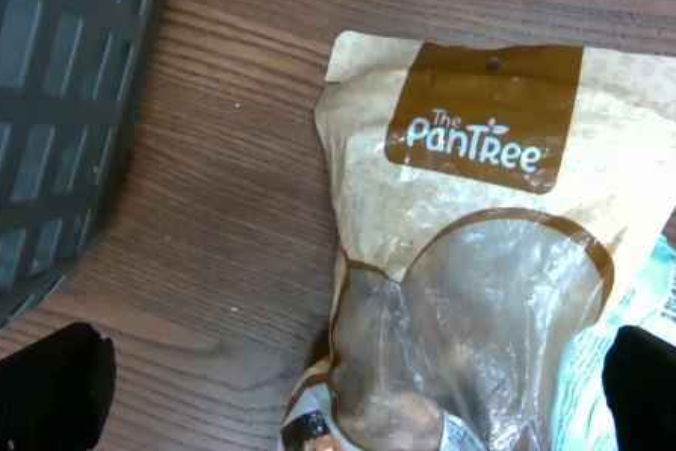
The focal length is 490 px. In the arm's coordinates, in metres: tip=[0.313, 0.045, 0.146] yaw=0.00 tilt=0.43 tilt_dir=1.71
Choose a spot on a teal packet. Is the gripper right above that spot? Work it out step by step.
Teal packet: at (670, 304)
Where the gripper would land: (358, 252)
Offset right in the picture: about 0.138 m
Offset up in the picture: about -0.024 m
Picture right, in the arm's axes = (cos(yaw), sin(yaw)) = (cos(0.00), sin(0.00)) = (1.000, 0.000)
Picture up, in the arm's axes = (-sin(yaw), cos(yaw)) = (0.000, 1.000)
Move = offset right * picture right + offset up * picture up = 0.138 * (1.000, 0.000) + (-0.024) * (0.000, 1.000) = (0.138, -0.024) m
New position = tip + move = (0.313, 0.045) + (0.138, -0.024) = (0.451, 0.021) m
Distance to move = sqrt(0.138^2 + (-0.024)^2) = 0.140 m
Lined up (within 0.02 m)? 0.140 >= 0.02, so no
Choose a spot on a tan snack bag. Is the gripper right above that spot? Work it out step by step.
Tan snack bag: at (513, 153)
Where the gripper would land: (358, 252)
Offset right in the picture: about 0.062 m
Offset up in the picture: about 0.042 m
Picture right, in the arm's axes = (cos(yaw), sin(yaw)) = (cos(0.00), sin(0.00)) = (1.000, 0.000)
Picture up, in the arm's axes = (-sin(yaw), cos(yaw)) = (0.000, 1.000)
Move = offset right * picture right + offset up * picture up = 0.062 * (1.000, 0.000) + 0.042 * (0.000, 1.000) = (0.062, 0.042) m
New position = tip + move = (0.313, 0.045) + (0.062, 0.042) = (0.375, 0.087) m
Distance to move = sqrt(0.062^2 + 0.042^2) = 0.075 m
Lined up (within 0.02 m)? 0.075 >= 0.02, so no
